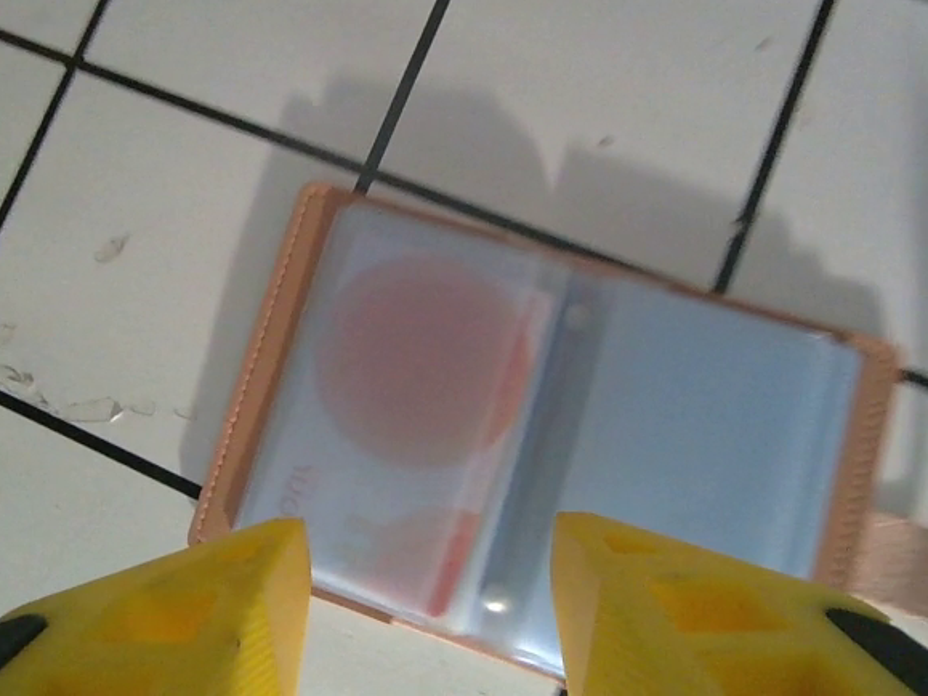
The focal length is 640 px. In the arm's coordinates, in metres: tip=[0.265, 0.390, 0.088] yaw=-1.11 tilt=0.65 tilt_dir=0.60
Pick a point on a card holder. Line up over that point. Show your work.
Card holder: pixel (258, 377)
Where the gripper would land: (456, 500)
Offset right in the image ≈ -0.054 m
Offset up in the image ≈ 0.033 m
Image right, in the arm's axes = (cos(yaw), sin(yaw)) = (cos(-1.11), sin(-1.11)) = (0.445, -0.896)
Image up, in the arm's axes = (-sin(yaw), cos(yaw)) = (0.896, 0.445)
Move = offset right × image right + offset up × image up = -0.054 × (0.445, -0.896) + 0.033 × (0.896, 0.445) = (0.006, 0.063) m
New position = tip + move = (0.265, 0.390) + (0.006, 0.063) = (0.271, 0.453) m
Distance to move = √(0.006² + 0.063²) = 0.063 m
Already lined up (within 0.02 m)? 0.063 ≥ 0.02, so no
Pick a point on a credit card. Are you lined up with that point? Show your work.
Credit card: pixel (415, 361)
Where the gripper would land: (456, 500)
Offset right in the image ≈ -0.009 m
Offset up in the image ≈ 0.036 m
Image right, in the arm's axes = (cos(yaw), sin(yaw)) = (cos(-1.11), sin(-1.11)) = (0.445, -0.896)
Image up, in the arm's axes = (-sin(yaw), cos(yaw)) = (0.896, 0.445)
Move = offset right × image right + offset up × image up = -0.009 × (0.445, -0.896) + 0.036 × (0.896, 0.445) = (0.028, 0.024) m
New position = tip + move = (0.265, 0.390) + (0.028, 0.024) = (0.293, 0.414) m
Distance to move = √(0.028² + 0.024²) = 0.037 m
Lined up (within 0.02 m)? 0.037 ≥ 0.02, so no
